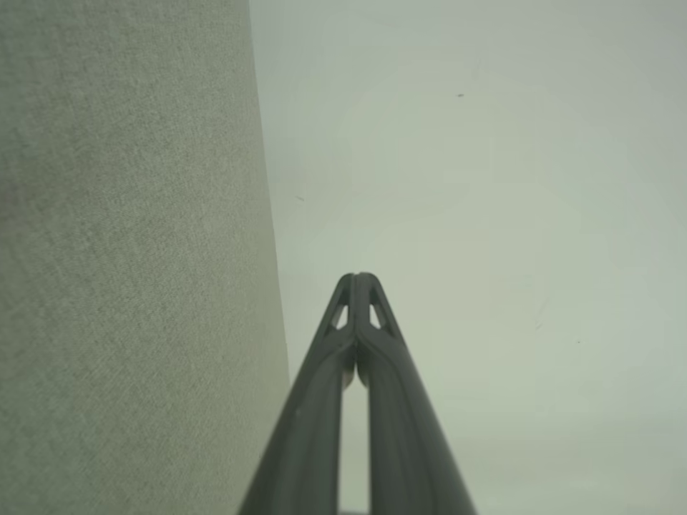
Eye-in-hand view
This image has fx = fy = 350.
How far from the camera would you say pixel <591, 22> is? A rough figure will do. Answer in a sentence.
The estimated depth of pixel <591, 22> from the camera is 406 mm.
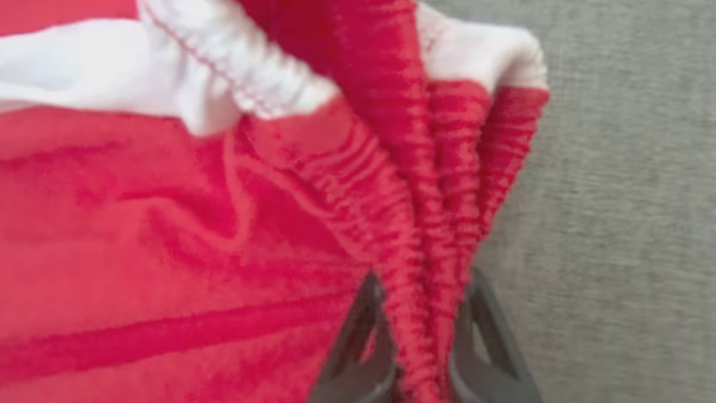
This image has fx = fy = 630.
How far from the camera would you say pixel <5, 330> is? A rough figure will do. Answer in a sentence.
The estimated depth of pixel <5, 330> from the camera is 128 mm.
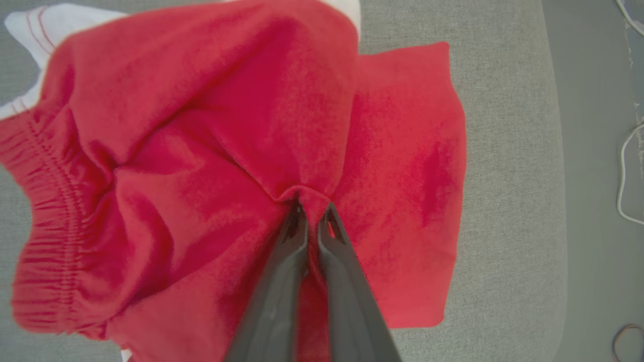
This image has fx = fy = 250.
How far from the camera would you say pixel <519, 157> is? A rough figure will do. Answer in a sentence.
The estimated depth of pixel <519, 157> from the camera is 176 mm.
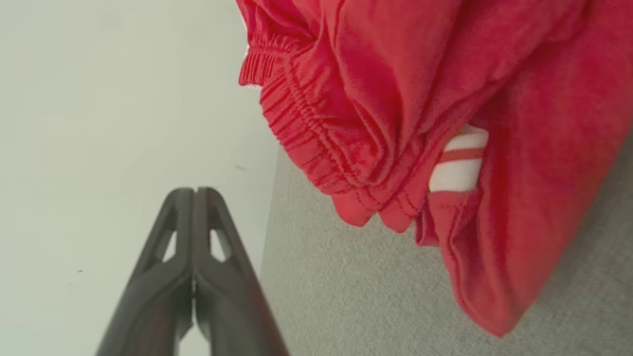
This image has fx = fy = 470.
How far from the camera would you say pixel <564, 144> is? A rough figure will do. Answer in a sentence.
The estimated depth of pixel <564, 144> from the camera is 134 mm.
